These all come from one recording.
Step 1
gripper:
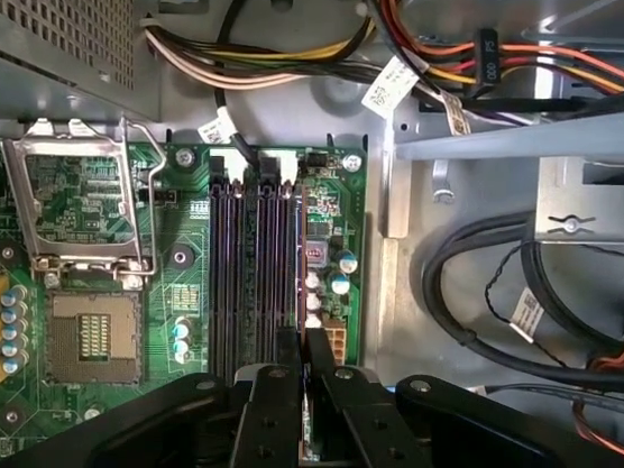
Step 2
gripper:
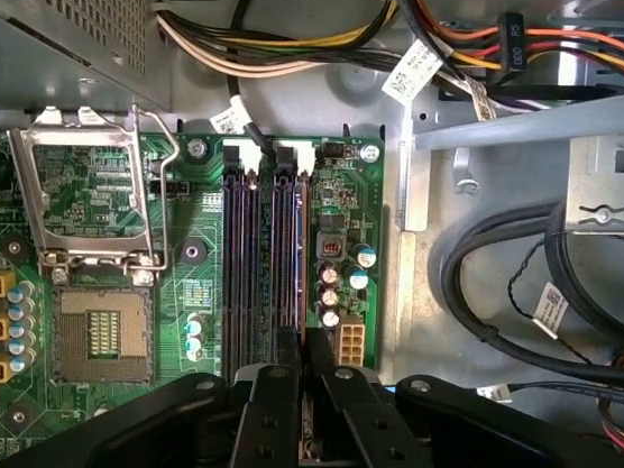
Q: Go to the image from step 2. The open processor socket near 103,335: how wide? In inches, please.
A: 1.6
